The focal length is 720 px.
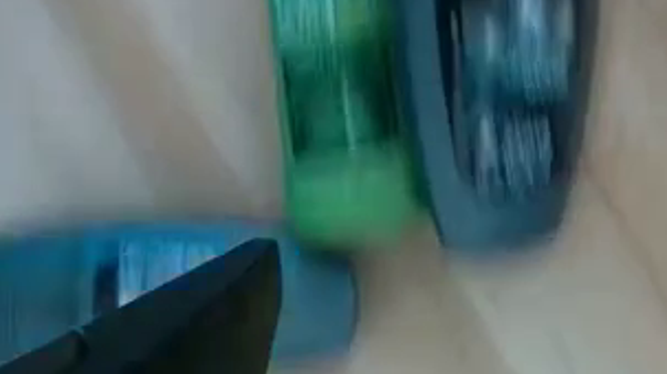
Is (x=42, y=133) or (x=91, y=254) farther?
(x=42, y=133)

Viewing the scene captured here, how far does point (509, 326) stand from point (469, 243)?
0.035 meters

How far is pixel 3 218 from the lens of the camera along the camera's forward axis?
25.5cm

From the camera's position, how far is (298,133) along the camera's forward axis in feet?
0.563

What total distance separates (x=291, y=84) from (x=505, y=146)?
0.054m

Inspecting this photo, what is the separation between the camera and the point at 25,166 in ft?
0.816

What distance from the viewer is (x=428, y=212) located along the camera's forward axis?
6.46 inches

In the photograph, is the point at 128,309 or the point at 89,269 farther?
the point at 89,269

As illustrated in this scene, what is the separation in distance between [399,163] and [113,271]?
0.078 metres

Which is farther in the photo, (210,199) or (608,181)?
(210,199)

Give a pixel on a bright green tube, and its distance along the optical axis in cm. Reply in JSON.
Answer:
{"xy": [326, 60], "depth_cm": 16.6}

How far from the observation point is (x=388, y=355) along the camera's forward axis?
0.195m

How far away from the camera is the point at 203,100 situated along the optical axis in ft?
0.700

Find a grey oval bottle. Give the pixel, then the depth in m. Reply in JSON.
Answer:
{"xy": [494, 5], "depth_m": 0.135}

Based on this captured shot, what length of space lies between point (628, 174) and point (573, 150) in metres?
0.019

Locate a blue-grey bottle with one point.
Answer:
[117,291]

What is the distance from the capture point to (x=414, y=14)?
14.0 centimetres

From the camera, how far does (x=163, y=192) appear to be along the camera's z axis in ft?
0.734

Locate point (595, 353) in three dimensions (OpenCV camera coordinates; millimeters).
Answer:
(64, 41, 168)

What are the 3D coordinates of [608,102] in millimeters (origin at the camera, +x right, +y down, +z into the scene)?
(65, -20, 160)
